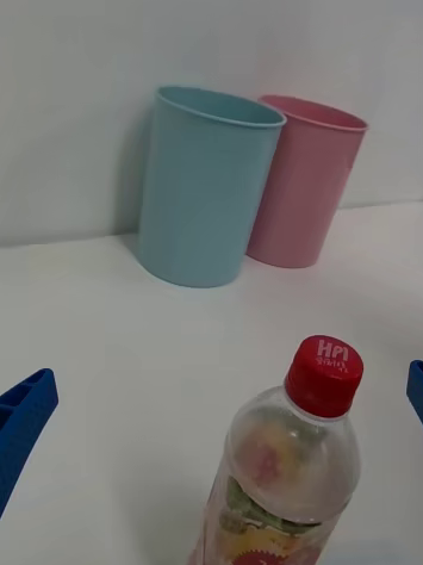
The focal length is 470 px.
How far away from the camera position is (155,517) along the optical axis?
353mm

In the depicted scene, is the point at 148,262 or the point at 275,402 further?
the point at 148,262

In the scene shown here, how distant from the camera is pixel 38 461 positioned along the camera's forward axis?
374mm

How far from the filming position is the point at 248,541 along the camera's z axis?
0.239m

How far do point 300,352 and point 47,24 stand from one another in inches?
18.75

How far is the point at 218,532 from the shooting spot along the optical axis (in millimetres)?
253

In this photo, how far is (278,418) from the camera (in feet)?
0.720

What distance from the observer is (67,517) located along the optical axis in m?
0.343

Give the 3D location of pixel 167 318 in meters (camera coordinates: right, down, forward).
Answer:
(-0.050, 0.041, 0.550)

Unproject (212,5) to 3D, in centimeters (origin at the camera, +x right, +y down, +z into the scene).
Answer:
(0.1, -35.5, 57.2)

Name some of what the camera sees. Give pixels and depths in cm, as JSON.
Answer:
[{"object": "bottle", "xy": [277, 500], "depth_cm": 21.6}]

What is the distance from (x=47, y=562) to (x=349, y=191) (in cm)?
81.2

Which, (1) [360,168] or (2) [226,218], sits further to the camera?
(1) [360,168]

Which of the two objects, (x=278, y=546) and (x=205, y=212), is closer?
(x=278, y=546)

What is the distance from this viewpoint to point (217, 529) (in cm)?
25.2

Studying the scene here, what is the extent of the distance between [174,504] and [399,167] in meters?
0.861

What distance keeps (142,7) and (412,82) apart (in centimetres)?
56.8

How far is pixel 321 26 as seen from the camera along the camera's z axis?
67.3 cm
